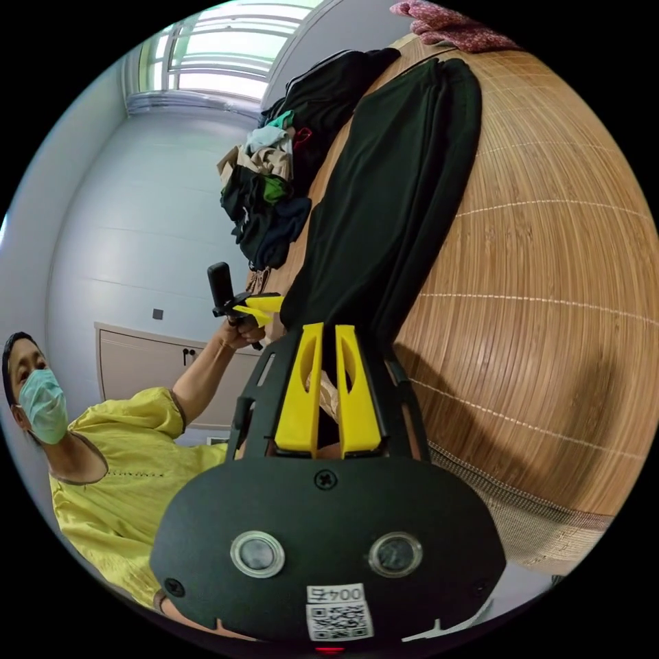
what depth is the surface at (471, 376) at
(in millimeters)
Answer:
The camera is 92 millimetres from the surface at (471, 376).
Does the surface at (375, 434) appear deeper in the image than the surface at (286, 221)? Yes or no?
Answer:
no
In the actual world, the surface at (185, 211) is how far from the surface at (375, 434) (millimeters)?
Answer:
~2134 millimetres
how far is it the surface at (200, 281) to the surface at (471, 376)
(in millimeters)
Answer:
Estimated: 1961 millimetres.
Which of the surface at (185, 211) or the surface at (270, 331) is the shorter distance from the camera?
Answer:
That would be the surface at (270, 331).
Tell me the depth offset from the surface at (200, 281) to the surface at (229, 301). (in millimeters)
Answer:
Looks like -1126 millimetres.
